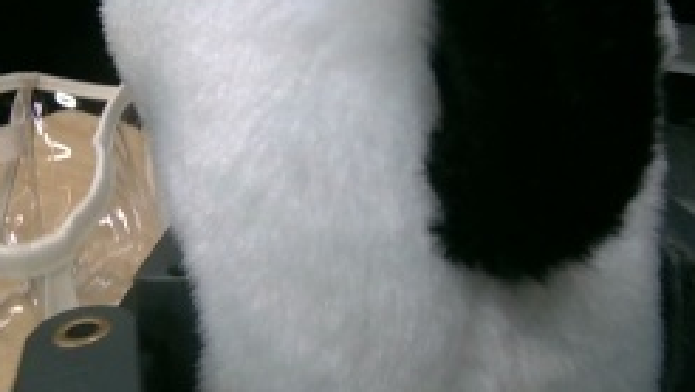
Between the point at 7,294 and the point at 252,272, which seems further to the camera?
the point at 7,294

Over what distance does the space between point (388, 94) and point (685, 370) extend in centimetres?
5.1

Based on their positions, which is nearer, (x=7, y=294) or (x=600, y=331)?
(x=600, y=331)

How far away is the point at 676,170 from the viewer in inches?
68.60

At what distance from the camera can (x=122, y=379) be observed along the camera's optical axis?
0.06 metres

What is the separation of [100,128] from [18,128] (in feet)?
0.70

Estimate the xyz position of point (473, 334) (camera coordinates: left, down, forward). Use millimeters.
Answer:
(-12, 14, 61)

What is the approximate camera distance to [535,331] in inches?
2.40

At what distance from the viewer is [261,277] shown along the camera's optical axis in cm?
6.4

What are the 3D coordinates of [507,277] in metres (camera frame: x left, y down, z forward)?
(-0.015, 0.008, 0.059)

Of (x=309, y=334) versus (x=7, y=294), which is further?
(x=7, y=294)

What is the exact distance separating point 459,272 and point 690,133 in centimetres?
217.2

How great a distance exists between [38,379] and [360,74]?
4.4 cm

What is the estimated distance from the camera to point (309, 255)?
0.06 meters

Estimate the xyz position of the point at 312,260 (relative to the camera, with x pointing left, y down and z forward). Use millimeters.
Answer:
(3, 6, 62)

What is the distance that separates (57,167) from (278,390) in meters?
0.47

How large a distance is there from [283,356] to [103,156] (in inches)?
8.30

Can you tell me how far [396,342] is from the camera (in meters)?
0.06

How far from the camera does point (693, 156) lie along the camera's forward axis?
1806 mm

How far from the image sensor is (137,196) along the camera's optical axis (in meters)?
0.45

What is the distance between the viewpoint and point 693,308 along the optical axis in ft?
0.23
